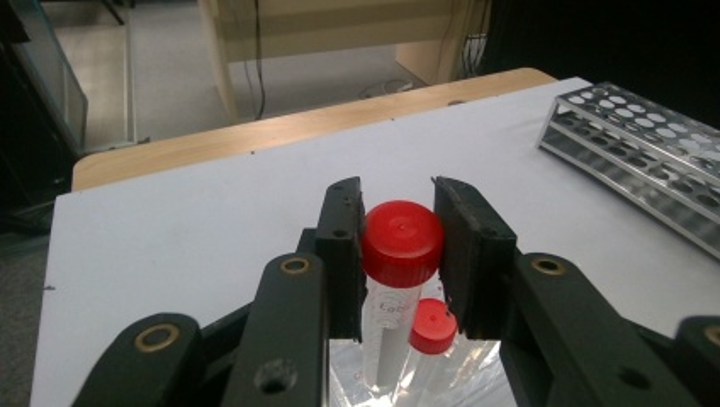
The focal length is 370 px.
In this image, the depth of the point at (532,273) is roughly 7.0 cm.
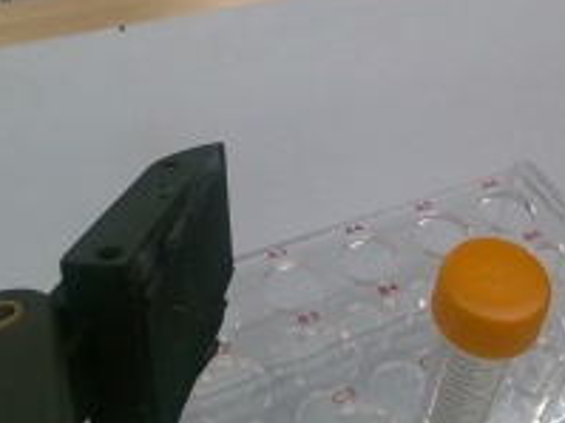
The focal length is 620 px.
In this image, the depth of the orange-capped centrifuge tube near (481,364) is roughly 11.3 cm.
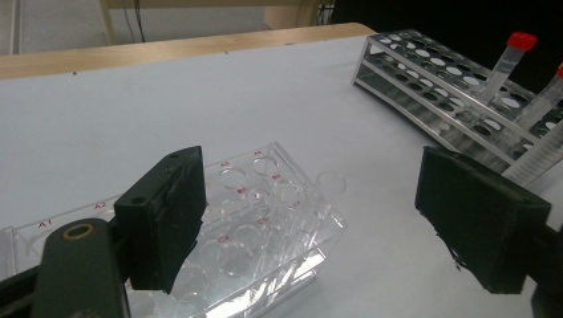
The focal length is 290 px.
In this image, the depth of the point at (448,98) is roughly 35.2 cm.
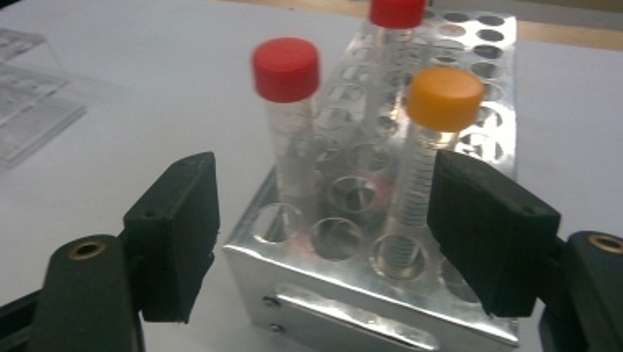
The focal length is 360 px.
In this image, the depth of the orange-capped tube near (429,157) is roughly 10.3 cm.
